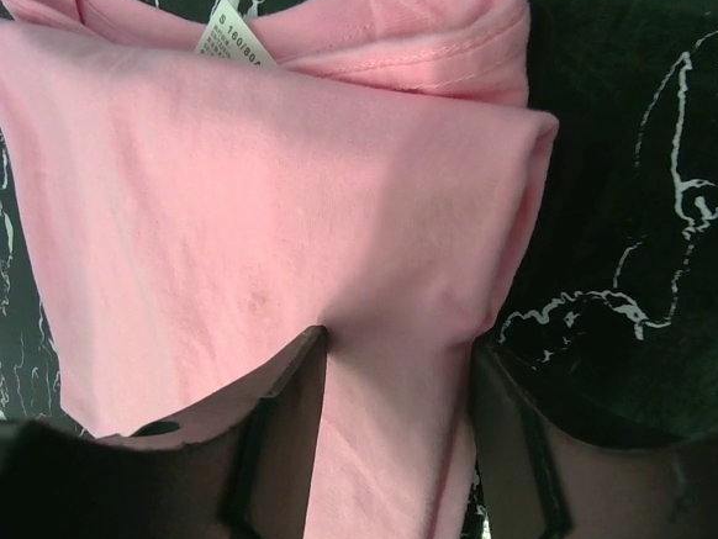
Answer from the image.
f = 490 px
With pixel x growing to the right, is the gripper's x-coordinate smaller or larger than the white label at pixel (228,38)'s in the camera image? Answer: Larger
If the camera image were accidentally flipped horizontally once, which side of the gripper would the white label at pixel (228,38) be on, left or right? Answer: Right
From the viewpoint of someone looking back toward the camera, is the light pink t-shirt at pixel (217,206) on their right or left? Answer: Right
